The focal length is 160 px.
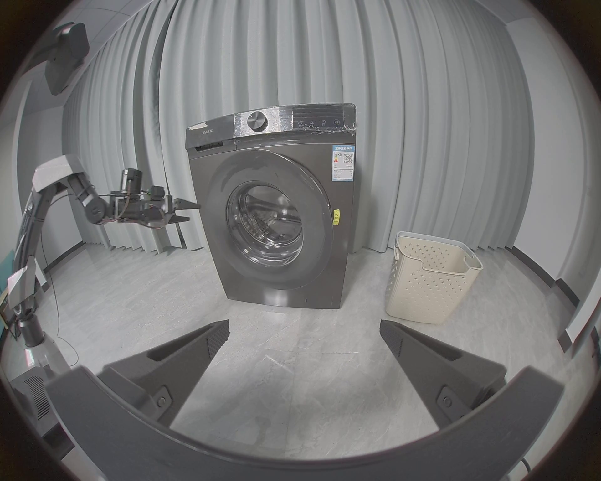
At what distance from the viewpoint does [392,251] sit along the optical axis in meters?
1.21

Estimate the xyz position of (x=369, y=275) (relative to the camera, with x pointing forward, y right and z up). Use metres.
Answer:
(0.983, 0.436, -0.226)

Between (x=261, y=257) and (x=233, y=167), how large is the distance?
1.184ft

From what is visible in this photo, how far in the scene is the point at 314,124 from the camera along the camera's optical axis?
411 millimetres

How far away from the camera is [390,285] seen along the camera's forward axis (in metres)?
0.70

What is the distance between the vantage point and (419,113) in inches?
28.32

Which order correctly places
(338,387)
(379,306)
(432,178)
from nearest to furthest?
(338,387)
(379,306)
(432,178)

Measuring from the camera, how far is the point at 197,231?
4.175 feet

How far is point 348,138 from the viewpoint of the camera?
423 millimetres

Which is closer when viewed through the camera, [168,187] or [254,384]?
[254,384]

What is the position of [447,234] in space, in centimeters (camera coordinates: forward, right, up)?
(105.9, 121.2, 5.0)

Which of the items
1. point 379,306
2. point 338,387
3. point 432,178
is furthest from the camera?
point 432,178

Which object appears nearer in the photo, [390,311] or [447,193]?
[390,311]

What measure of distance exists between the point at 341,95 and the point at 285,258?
1.02 m

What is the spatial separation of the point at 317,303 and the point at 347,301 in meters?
0.18

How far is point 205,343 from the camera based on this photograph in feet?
0.24

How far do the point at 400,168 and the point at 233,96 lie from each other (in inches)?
46.15

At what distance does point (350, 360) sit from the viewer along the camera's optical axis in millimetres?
526

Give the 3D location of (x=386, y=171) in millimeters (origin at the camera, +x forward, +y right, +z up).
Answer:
(965, 569, 457)

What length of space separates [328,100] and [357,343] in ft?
4.12

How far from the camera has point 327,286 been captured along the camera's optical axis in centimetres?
67.9

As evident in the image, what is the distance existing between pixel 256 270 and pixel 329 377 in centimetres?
50.8

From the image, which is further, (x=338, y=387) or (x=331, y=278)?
(x=331, y=278)
